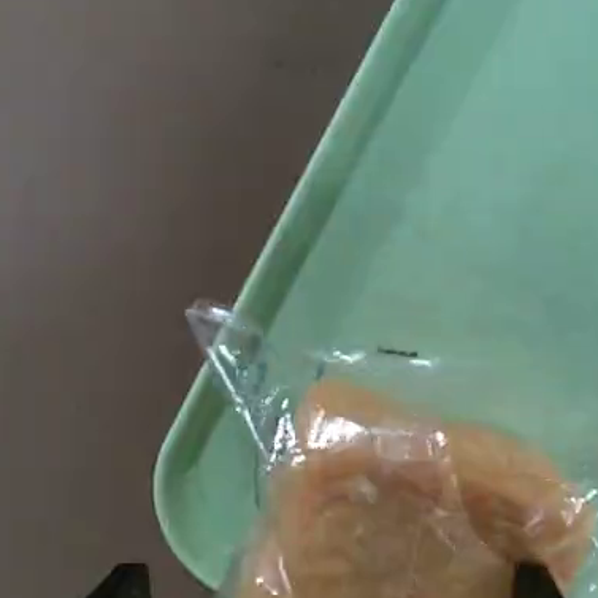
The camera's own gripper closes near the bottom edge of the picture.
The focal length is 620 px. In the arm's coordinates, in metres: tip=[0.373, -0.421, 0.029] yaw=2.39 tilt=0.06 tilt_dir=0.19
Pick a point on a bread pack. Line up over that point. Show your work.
Bread pack: at (397, 581)
Where the gripper would land: (334, 574)
Offset right in the image ≈ 0.016 m
Offset up in the image ≈ 0.004 m
Image right, in the arm's axes = (cos(yaw), sin(yaw)) = (cos(2.39), sin(2.39)) = (-0.731, 0.683)
Image up, in the arm's axes = (-sin(yaw), cos(yaw)) = (-0.683, -0.731)
Move = offset right × image right + offset up × image up = 0.016 × (-0.731, 0.683) + 0.004 × (-0.683, -0.731) = (-0.014, 0.008) m
Goal = tip + move = (0.373, -0.421) + (-0.014, 0.008) = (0.359, -0.413) m
Length of the move = √((-0.014)² + 0.008²) = 0.016 m
Lined up before moving (within 0.02 m)? 0.016 < 0.02, so yes
